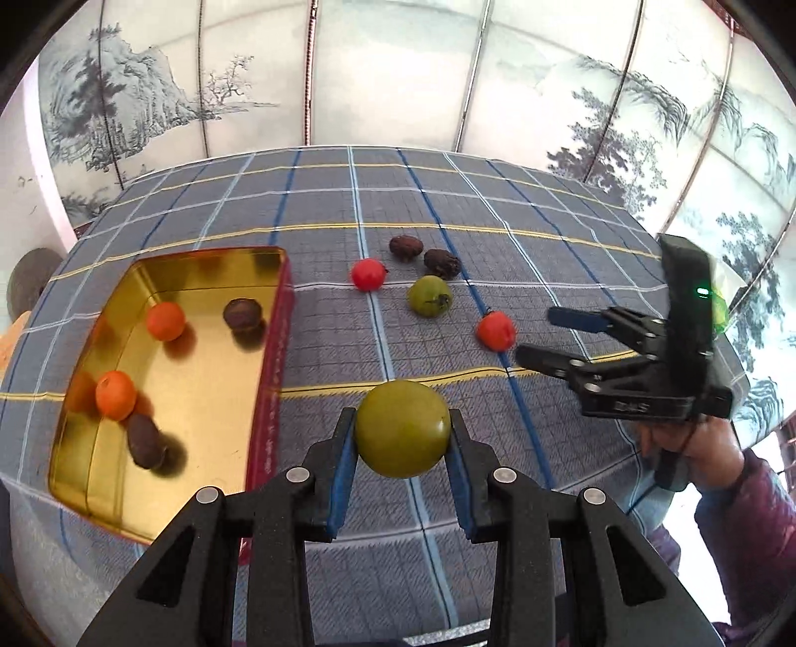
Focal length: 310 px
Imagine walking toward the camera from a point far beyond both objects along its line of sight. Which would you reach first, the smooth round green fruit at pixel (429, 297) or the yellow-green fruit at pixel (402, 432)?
the smooth round green fruit
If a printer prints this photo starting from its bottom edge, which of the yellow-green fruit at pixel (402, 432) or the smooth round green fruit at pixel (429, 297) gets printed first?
the yellow-green fruit
